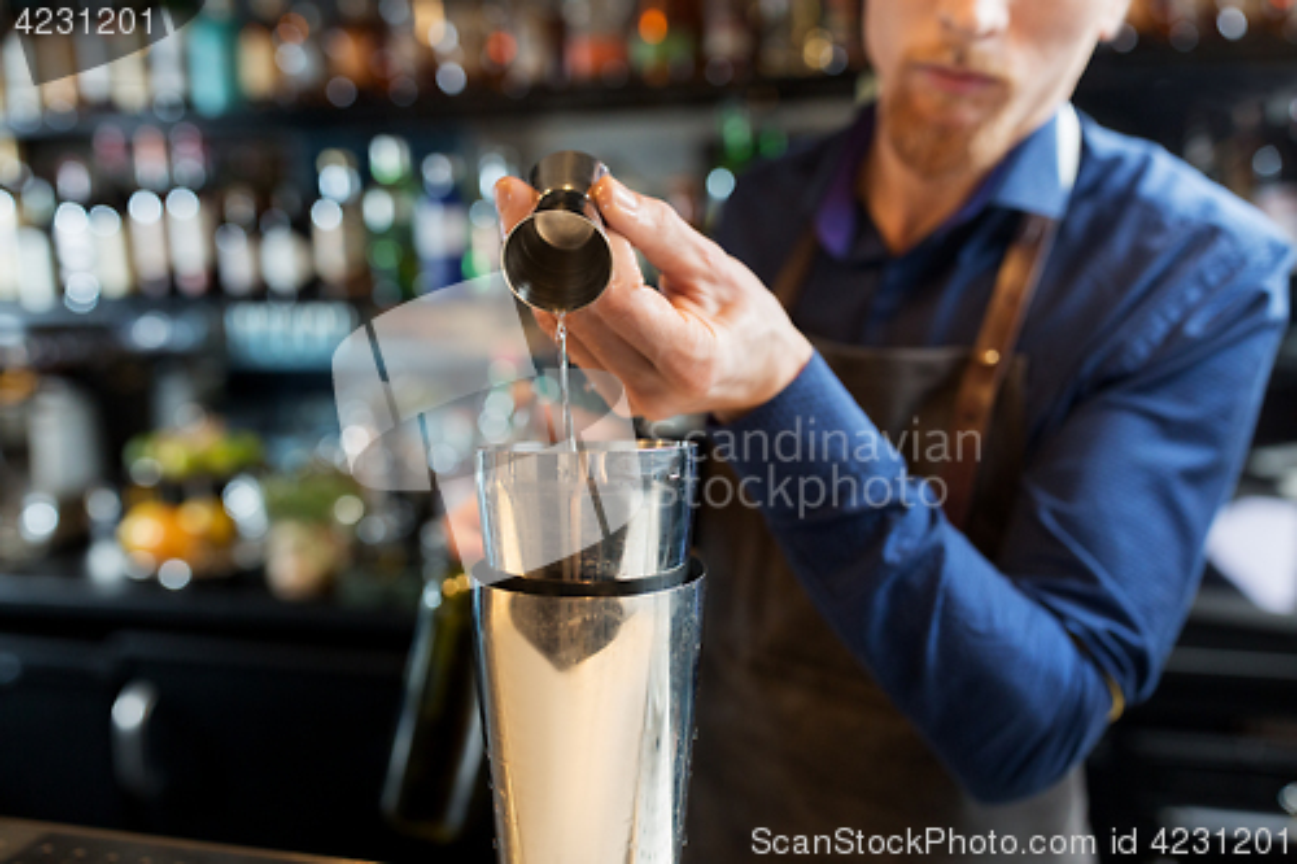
[INFO] real distance the brown leather apron at [800, 668] to the apron strap at [1005, 328]: 0.271 m
[INFO] distance from the shirt collar at [997, 190] to the blurred bottle at [437, 722]: 0.513 m
[INFO] depth at the brown leather apron: 0.955 m
[INFO] estimated depth of the apron strap at [1005, 328]: 0.885 m
